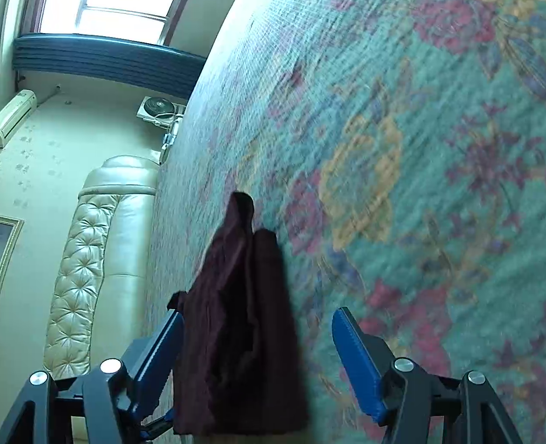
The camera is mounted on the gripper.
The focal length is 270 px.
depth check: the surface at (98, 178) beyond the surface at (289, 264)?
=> Yes.
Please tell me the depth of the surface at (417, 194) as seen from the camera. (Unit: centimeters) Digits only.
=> 10.8
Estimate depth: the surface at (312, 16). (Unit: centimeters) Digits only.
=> 23.1
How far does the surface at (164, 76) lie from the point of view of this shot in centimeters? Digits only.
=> 243.3
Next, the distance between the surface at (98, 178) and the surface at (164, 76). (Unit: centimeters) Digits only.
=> 153.4
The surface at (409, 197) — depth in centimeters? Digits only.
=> 11.2
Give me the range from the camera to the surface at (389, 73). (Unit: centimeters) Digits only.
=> 13.1
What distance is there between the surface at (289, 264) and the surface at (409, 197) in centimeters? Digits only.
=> 10.2
